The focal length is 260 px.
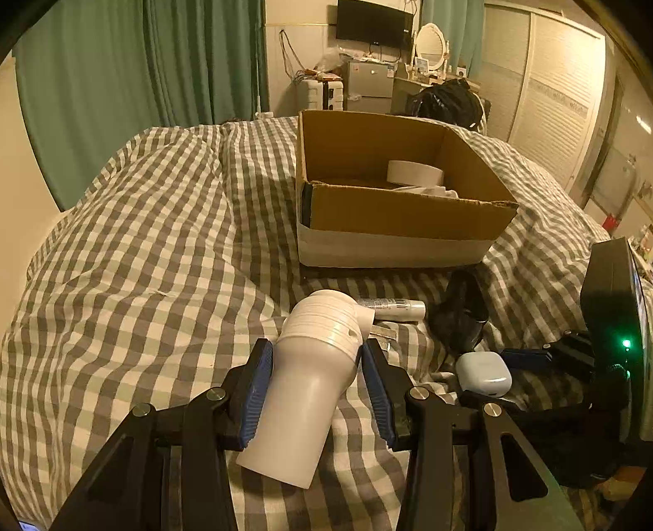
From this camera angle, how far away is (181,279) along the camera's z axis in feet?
0.570

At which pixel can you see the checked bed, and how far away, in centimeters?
(138, 267), 15.6 centimeters

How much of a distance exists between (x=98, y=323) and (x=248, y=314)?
0.109m

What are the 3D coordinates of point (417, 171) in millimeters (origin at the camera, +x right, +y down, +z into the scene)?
(118, -123, 304)

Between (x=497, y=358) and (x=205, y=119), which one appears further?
(x=205, y=119)

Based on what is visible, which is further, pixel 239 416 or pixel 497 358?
pixel 497 358

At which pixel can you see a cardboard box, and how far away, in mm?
[400,217], 199 mm

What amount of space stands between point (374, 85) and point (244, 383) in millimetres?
2162

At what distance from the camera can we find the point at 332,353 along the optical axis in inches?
3.88

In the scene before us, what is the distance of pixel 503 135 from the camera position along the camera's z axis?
199.0cm

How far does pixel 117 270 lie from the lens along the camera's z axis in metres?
0.141

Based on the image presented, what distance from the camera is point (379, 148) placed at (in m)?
0.336

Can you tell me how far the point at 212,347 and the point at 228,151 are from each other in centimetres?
33.7

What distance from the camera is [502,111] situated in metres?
1.866

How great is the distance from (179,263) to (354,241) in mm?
147

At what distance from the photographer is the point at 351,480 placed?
97 mm

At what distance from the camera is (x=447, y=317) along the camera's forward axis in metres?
0.211

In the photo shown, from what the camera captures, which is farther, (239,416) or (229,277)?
(229,277)

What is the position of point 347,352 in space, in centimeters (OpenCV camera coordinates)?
(0.9, 3.6, 10.2)

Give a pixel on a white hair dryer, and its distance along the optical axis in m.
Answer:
(309, 383), 0.093 m
